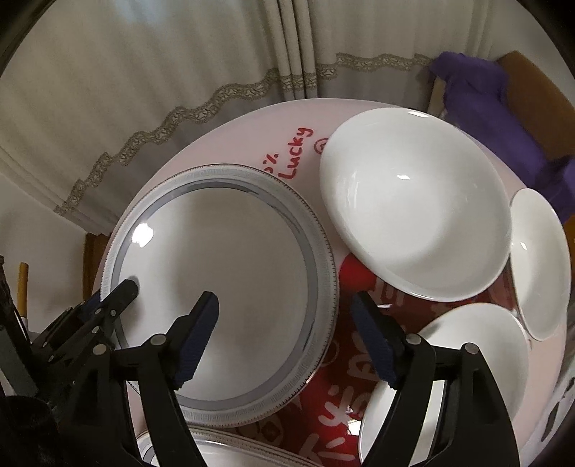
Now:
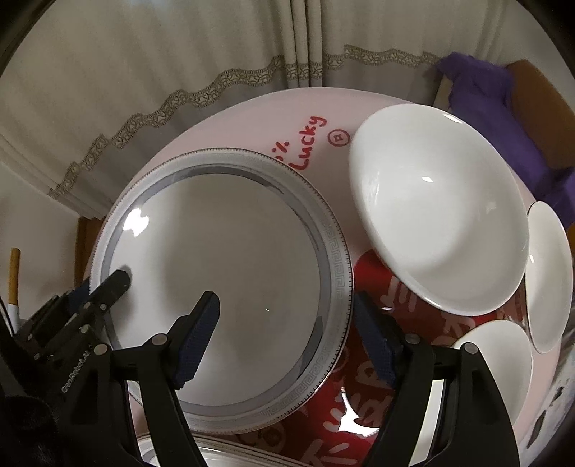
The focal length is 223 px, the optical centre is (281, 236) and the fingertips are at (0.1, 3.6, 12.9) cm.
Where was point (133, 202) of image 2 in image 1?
[139, 216]
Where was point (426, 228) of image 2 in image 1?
[409, 226]
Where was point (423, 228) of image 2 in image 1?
[405, 227]
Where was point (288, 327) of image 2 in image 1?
[277, 323]
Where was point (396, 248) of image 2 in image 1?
[375, 246]
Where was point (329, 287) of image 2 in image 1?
[316, 287]
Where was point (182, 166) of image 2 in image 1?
[182, 182]
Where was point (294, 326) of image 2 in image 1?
[282, 322]
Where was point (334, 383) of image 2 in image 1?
[326, 376]
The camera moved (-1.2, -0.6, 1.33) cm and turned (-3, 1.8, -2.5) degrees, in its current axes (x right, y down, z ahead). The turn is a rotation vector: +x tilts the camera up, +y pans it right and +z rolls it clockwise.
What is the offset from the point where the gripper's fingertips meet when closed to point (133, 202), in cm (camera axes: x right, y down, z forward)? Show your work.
Same point in image 1: (139, 216)
Lens distortion: too large to triangulate
Depth ≈ 15.1 cm
Right of the camera ≈ -12.0 cm
Down from the camera ≈ -2.8 cm
From the fingertips = (right, down, depth) - fingertips = (-12.0, -2.8, 15.1) - (0.1, 3.6, 12.9) = (-12.1, -6.4, 2.2) cm
Between the fingers? no
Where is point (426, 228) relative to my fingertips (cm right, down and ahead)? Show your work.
Same point in image 1: (409, 226)
Lens distortion: too large to triangulate
Depth ≈ 13.3 cm
Right of the camera ≈ 10.3 cm
Down from the camera ≈ -0.6 cm
From the fingertips = (right, down, depth) - fingertips = (10.3, -0.6, 13.3) - (0.1, 3.6, 12.9) = (10.2, -4.2, 0.4) cm
Between the fingers? no
